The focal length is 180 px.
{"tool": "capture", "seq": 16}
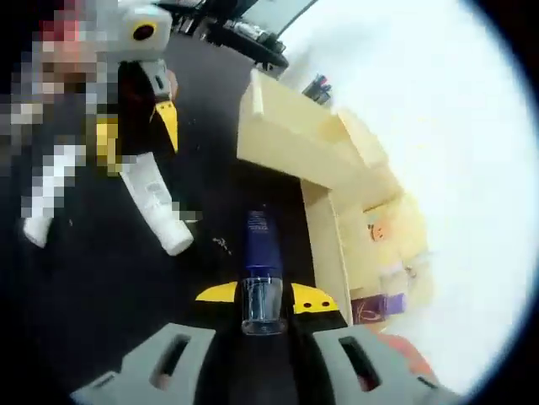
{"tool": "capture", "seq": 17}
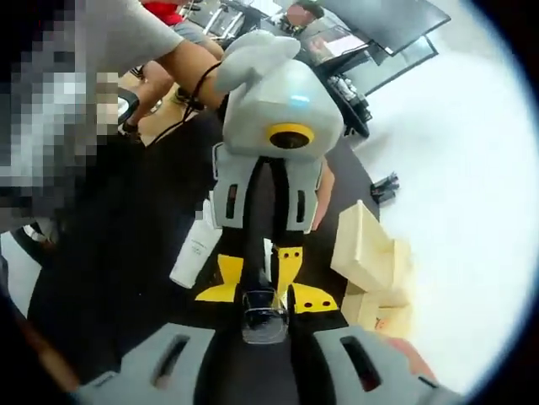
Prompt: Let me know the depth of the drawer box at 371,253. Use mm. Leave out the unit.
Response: 371

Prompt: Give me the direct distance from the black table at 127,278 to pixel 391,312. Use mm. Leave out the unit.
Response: 534

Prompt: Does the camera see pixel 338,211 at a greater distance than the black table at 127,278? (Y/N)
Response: Y.

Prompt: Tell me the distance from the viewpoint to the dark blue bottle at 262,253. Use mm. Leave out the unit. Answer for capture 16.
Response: 125

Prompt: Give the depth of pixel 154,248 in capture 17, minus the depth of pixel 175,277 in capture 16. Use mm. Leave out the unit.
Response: 37

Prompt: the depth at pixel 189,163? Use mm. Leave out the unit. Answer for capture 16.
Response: 196

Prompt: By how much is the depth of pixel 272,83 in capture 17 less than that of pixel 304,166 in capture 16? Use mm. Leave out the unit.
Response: 129

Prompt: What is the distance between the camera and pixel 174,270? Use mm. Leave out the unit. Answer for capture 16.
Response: 136

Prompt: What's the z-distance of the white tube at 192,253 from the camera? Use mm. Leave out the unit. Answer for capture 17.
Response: 178

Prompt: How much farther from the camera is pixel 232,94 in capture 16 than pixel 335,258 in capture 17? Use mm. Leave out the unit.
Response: 54

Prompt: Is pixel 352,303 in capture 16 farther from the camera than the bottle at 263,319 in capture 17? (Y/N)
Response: Y.

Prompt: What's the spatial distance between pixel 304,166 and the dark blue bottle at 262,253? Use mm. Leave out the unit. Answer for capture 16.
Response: 116

